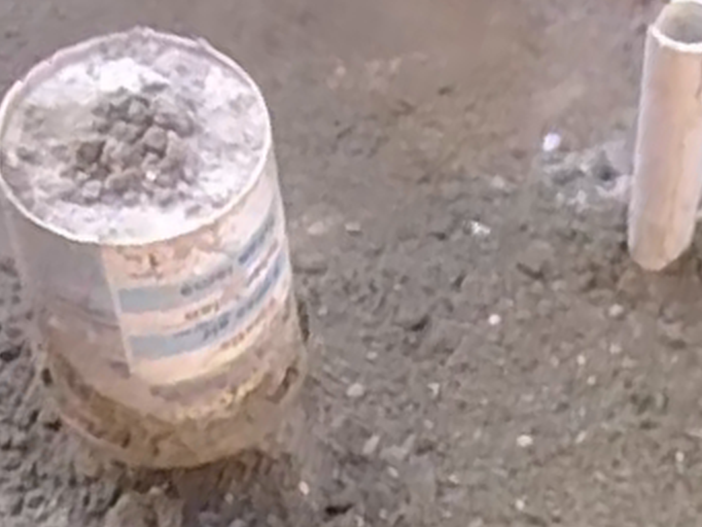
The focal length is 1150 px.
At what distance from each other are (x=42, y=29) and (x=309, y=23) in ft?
0.584

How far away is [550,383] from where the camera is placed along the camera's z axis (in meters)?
0.578

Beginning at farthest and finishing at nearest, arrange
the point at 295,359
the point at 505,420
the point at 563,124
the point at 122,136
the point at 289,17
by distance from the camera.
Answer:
the point at 289,17, the point at 563,124, the point at 505,420, the point at 295,359, the point at 122,136

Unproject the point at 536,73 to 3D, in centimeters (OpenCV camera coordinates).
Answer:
(11.9, -12.2, 73.8)

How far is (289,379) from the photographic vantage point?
509 mm

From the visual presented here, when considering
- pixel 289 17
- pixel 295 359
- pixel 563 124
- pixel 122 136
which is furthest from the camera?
pixel 289 17

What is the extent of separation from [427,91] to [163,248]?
0.368 metres

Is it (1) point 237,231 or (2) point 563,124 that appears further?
(2) point 563,124

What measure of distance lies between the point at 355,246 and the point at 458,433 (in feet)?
0.451

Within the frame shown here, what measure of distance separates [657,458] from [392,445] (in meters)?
0.129

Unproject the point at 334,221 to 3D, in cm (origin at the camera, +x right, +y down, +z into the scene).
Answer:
(-0.9, -2.4, 66.6)

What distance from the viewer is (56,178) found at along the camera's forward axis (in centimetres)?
40.3

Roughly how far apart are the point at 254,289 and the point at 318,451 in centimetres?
14.1

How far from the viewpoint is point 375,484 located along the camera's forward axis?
545 mm

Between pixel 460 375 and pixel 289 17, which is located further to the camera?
pixel 289 17

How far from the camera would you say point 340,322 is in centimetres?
62.3

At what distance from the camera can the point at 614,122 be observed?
0.706m

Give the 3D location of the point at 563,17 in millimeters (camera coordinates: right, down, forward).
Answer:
(142, -165, 771)

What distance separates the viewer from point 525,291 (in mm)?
604

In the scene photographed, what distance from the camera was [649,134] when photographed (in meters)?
0.529

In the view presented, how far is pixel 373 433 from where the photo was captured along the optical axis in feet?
1.883

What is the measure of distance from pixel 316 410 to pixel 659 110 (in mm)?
221

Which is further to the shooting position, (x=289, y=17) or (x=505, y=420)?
(x=289, y=17)
